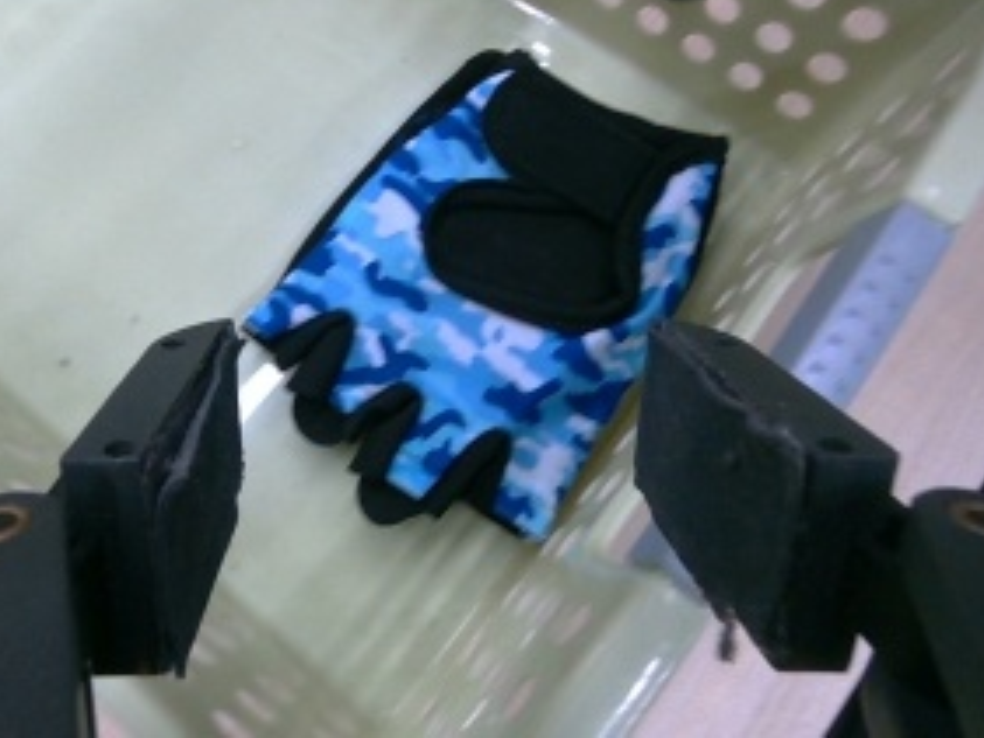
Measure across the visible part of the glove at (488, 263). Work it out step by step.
Physical span ≈ 11.7 cm
Edge pixels: (358, 495), (582, 99)
Apparent span = √((582 - 358)² + (495 - 99)²) = 455 px
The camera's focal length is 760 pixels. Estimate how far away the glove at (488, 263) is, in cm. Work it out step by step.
Depth = focal length · physical span / apparent span = 760 · 11.7 / 455 = 19.5 cm
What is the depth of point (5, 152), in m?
0.235
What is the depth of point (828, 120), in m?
0.199
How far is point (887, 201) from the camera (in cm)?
13.6
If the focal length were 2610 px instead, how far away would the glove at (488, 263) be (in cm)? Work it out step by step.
Depth = focal length · physical span / apparent span = 2610 · 11.7 / 455 = 67.1 cm
